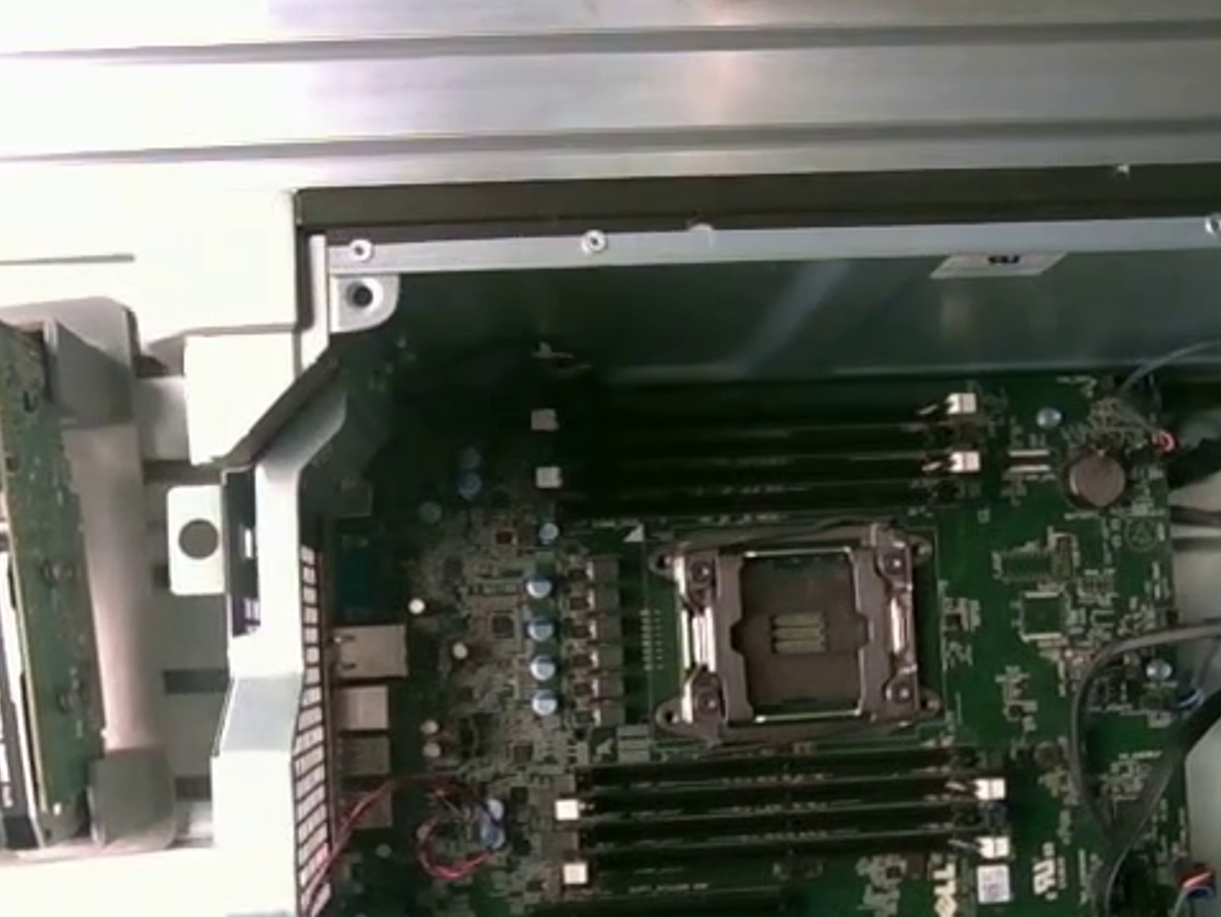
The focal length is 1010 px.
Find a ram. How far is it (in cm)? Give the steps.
Pixel: (42, 588)
Endpoints: (9, 329), (83, 834)
Apparent span = sqrt((83 - 9)^2 + (834 - 329)^2) = 510 px
True span ≈ 16.3 cm
Distance from the camera = focal length * true span / apparent span = 1010 * 16.3 / 510 = 32.3 cm
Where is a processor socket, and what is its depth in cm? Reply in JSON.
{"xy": [803, 627], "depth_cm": 36.0}
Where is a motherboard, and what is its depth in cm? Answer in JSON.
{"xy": [1012, 624], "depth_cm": 36.5}
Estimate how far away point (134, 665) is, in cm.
37.1
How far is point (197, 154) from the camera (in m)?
0.383
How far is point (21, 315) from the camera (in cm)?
37.3
